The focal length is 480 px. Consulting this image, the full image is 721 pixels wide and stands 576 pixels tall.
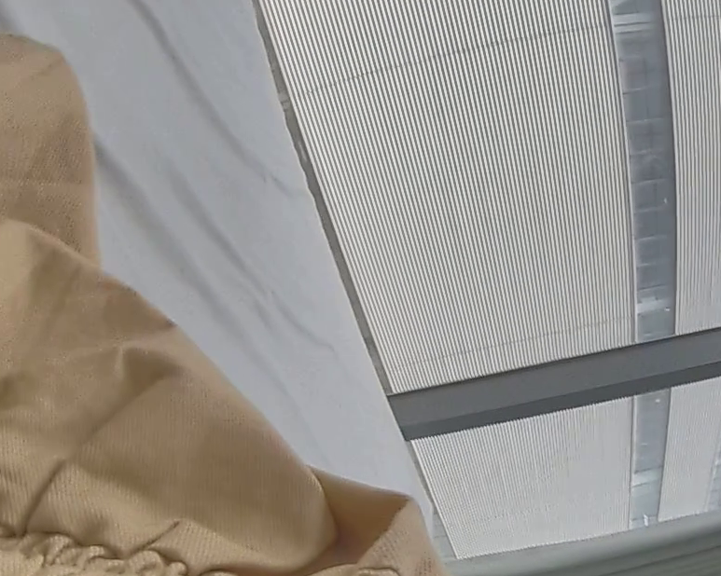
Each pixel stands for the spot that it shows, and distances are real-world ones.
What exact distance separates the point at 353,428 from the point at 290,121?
759 mm

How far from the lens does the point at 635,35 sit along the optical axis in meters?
1.018

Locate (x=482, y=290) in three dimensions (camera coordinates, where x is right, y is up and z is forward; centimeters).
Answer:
(34.6, -0.1, 135.8)

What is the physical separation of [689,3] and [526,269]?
831mm

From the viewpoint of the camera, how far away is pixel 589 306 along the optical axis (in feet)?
4.396

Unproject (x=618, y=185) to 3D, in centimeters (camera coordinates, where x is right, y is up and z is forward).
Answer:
(67.4, 29.5, 118.2)

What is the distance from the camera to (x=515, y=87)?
111.8 cm

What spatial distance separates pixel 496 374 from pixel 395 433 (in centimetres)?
38.6

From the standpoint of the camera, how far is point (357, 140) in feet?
3.980

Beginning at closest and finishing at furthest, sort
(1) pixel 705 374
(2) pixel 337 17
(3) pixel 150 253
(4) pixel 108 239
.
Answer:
(4) pixel 108 239 → (3) pixel 150 253 → (2) pixel 337 17 → (1) pixel 705 374

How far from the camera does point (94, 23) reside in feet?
1.540

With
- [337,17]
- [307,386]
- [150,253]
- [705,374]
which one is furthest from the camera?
[705,374]

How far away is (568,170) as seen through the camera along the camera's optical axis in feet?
3.882

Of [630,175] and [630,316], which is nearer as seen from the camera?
[630,175]

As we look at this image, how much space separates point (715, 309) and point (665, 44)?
830 millimetres

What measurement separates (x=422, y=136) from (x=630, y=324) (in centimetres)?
84.4

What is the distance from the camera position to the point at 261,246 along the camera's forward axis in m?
0.790

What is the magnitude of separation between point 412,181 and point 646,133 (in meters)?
0.623

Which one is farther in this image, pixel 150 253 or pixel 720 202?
pixel 720 202

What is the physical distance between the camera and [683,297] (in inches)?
50.62

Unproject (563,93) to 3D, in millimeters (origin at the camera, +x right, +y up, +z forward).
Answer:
(479, 495, 1106)

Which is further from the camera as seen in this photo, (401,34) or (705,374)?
(705,374)

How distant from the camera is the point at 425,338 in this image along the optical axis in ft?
4.738
